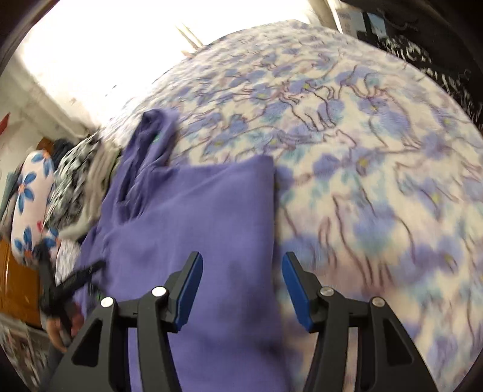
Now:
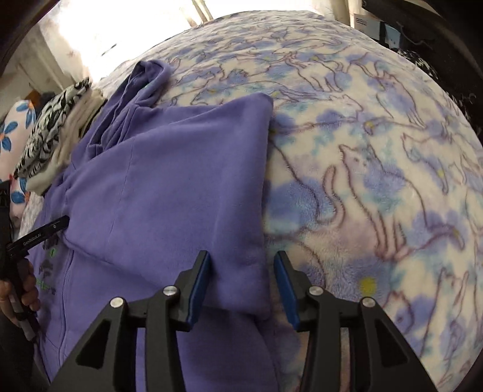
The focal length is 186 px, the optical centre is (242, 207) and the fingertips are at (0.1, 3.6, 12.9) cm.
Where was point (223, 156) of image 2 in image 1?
[236, 220]
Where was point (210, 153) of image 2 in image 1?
[225, 217]
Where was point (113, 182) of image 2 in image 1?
[148, 248]
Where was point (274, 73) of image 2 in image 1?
[270, 115]
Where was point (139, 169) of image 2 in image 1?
[168, 236]
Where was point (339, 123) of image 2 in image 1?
[333, 169]
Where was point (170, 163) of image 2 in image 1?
[194, 227]
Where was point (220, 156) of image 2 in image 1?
[233, 219]
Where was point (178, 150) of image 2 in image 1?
[199, 215]
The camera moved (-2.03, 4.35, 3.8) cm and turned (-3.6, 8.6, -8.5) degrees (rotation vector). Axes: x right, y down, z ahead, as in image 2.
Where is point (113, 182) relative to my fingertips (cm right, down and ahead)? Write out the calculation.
In image 1: (148, 248)
Lens distortion: too large to triangulate
Depth ≈ 17.9 cm
Right of the camera ≈ -15.1 cm
Down from the camera ≈ -2.9 cm
Offset = (right, down, depth) - fingertips = (-15.1, -2.9, 17.9) - (0.1, 3.6, 12.9) = (-15.2, -6.5, 5.0) cm
Between the fingers? no
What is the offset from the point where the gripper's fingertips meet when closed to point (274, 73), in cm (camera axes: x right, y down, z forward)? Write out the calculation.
In image 1: (270, 115)
Lens distortion: too large to triangulate
Depth ≈ 21.7 cm
Right of the camera ≈ 4.8 cm
Down from the camera ≈ -19.7 cm
Offset = (right, down, depth) - fingertips = (4.8, -19.7, 21.7) - (0.1, 3.6, 12.9) = (4.7, -23.3, 8.8) cm
Between the fingers? no
